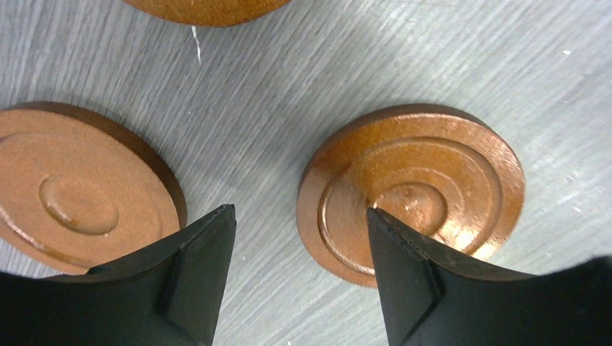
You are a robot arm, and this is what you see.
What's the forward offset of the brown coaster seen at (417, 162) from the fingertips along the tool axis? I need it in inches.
0.5 in
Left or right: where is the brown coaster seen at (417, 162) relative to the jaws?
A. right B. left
A
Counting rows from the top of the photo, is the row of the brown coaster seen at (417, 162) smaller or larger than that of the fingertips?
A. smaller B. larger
A
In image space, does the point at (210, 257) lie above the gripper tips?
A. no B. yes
A
